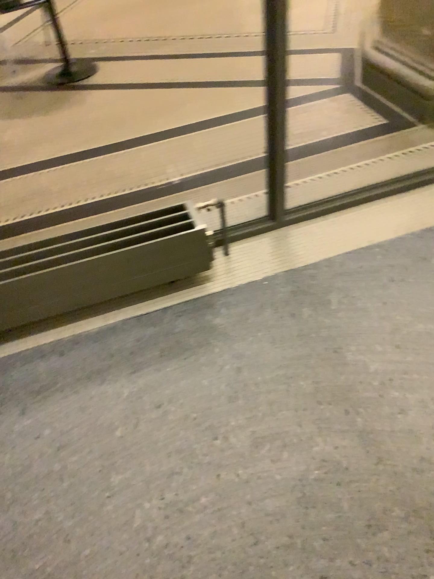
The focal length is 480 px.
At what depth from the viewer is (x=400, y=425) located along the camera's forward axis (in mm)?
1424

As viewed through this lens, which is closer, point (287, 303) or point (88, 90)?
point (287, 303)

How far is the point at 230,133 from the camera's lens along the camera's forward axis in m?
2.91

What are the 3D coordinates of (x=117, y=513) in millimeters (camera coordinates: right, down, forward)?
(-270, 632, 1314)

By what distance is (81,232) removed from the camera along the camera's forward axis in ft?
5.98

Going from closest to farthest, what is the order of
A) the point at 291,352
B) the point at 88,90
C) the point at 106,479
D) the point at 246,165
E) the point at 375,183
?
the point at 106,479 < the point at 291,352 < the point at 375,183 < the point at 246,165 < the point at 88,90

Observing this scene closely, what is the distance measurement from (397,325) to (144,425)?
3.07ft

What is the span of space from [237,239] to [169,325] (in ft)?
1.84

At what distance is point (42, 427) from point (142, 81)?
295 centimetres

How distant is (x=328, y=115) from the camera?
296cm

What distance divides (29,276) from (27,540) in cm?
82

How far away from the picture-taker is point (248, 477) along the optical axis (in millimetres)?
1354

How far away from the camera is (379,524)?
123 centimetres

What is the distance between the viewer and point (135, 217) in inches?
76.8

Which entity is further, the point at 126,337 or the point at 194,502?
the point at 126,337

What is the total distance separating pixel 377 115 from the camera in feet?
9.47

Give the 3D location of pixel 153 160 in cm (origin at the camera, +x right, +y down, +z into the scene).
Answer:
(-36, -71, 277)

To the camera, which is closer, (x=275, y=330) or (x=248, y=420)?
(x=248, y=420)

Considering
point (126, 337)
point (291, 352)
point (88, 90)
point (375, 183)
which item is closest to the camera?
point (291, 352)

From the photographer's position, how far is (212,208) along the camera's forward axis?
2146 millimetres

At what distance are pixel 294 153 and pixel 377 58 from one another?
0.92 metres

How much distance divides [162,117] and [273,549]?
2.68 metres

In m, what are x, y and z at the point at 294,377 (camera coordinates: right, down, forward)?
(0.26, 0.31, 1.59)
